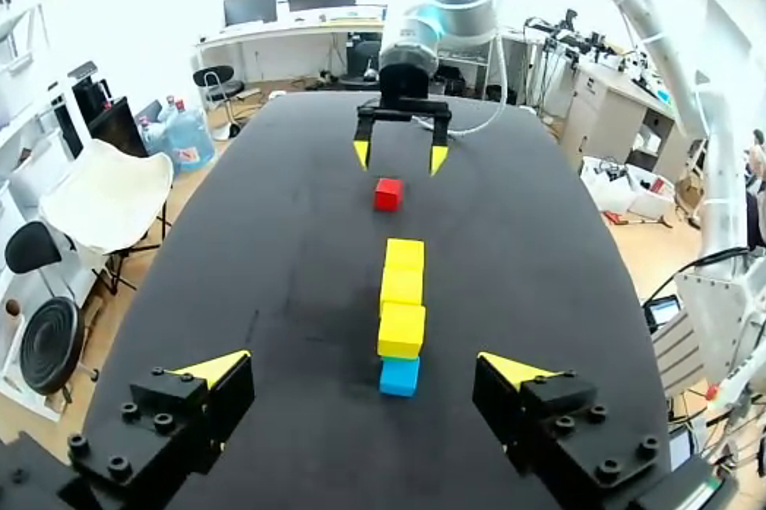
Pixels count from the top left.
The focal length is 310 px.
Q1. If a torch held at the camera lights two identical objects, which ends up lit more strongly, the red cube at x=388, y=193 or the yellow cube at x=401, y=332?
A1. The yellow cube.

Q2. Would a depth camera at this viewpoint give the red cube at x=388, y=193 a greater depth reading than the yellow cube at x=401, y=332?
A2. Yes.

